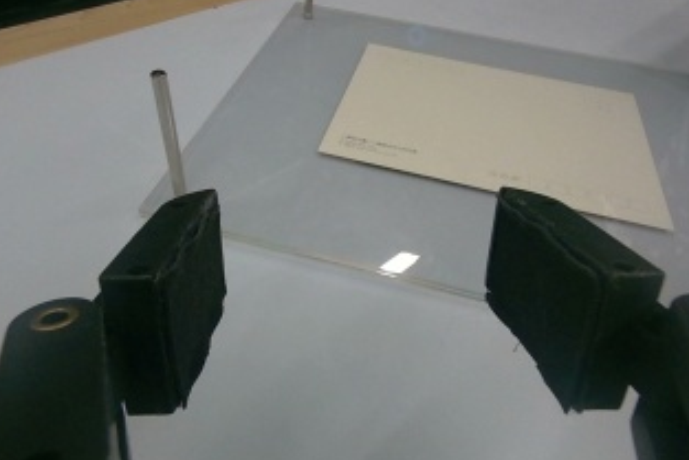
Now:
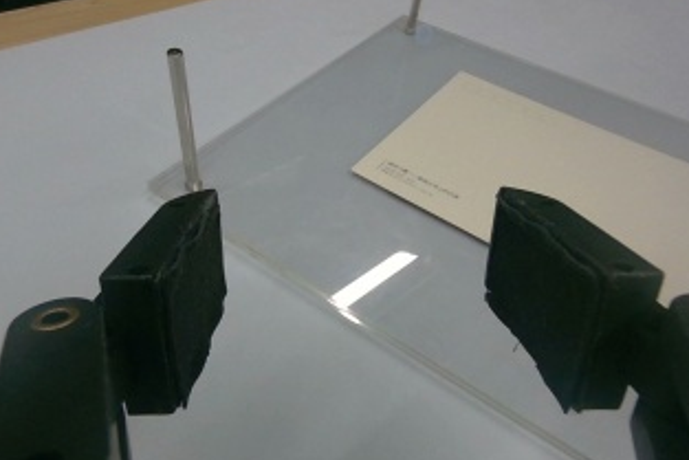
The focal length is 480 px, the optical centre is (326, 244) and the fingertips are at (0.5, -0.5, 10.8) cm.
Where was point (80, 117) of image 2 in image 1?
[67, 136]
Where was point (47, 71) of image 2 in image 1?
[34, 90]
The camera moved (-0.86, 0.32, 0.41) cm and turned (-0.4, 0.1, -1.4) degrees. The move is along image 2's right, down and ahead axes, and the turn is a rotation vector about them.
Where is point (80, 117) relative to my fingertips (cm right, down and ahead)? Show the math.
In image 1: (67, 136)
Lens distortion: small
With the camera's turn undone = (67, 136) rotated by (0.4, -0.1, 1.4) degrees = (68, 126)
Parallax in x = 68 - 80 = -12 px
Pixels from centre = 68 - 326 = -258 px
Depth = (focal length * move right - pixels from centre * move ahead) / parallax = (480 * (-0.86) - (-258) * 0.41) / (-12) = (-412.8 - (-105.78)) / (-12) = -307.02 / (-12) = 25.6 cm
Right of the camera = (x - centre x) * depth / focal length = (80 - 326) * 25.6 / 480 = -13.1 cm
Down from the camera = (y - centre y) * depth / focal length = (117 - 244) * 25.6 / 480 = -6.8 cm
Offset = (right, down, depth) - fingertips = (-13.1, -6.8, 25.6) - (0.5, -0.5, 10.8) = (-13.6, -6.3, 14.8) cm
If I closed now, would that point be between the fingertips? no
